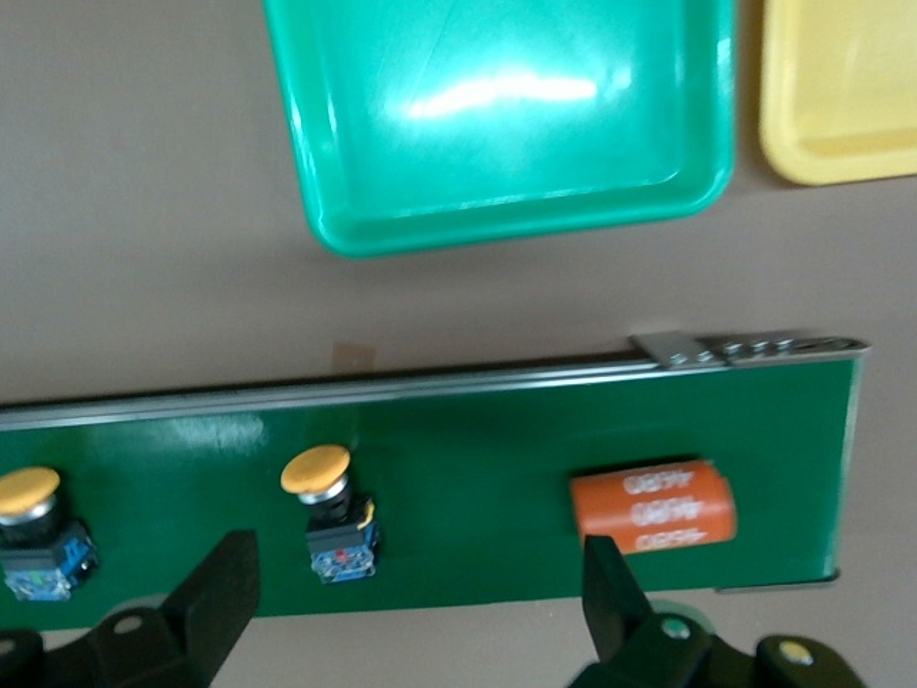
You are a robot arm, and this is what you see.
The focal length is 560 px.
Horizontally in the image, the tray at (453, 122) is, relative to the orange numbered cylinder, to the left.
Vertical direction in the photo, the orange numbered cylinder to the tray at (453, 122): up.
